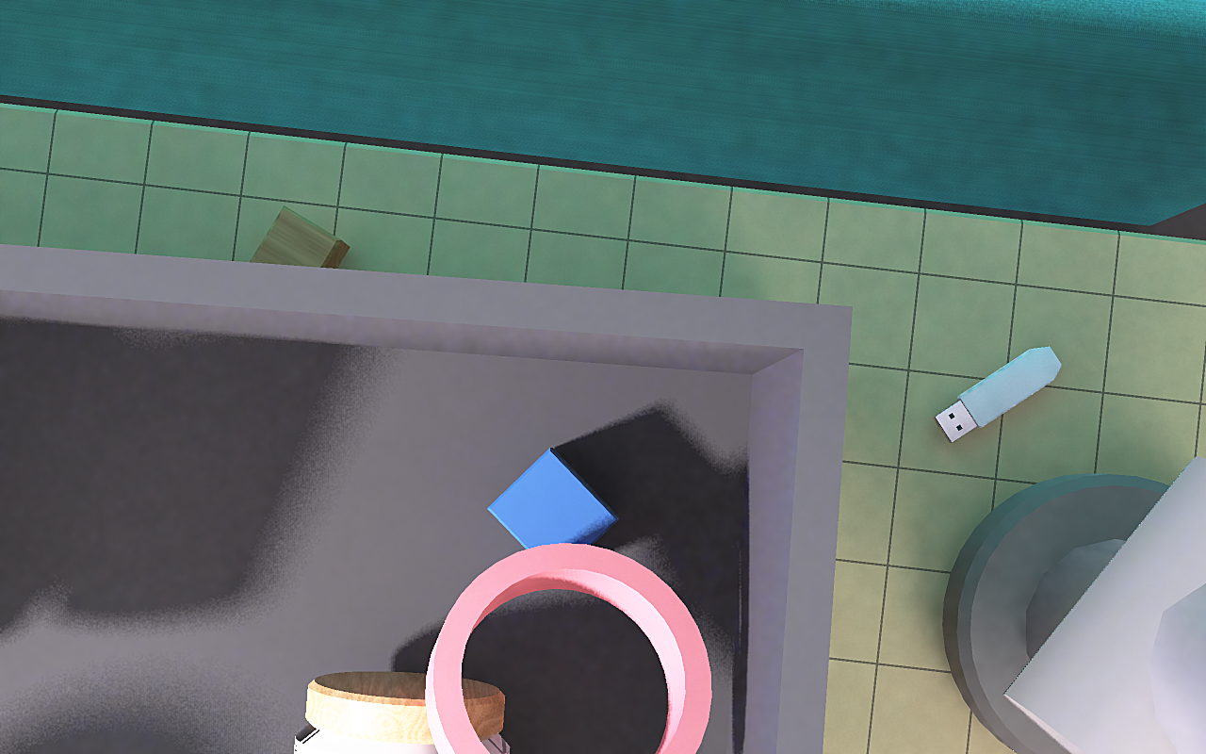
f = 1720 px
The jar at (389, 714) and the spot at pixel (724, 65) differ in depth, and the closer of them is the jar at (389, 714).
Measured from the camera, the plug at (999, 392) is 65.5 cm away.
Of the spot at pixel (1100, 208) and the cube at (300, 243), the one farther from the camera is the spot at pixel (1100, 208).
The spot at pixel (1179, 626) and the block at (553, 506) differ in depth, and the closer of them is the spot at pixel (1179, 626).
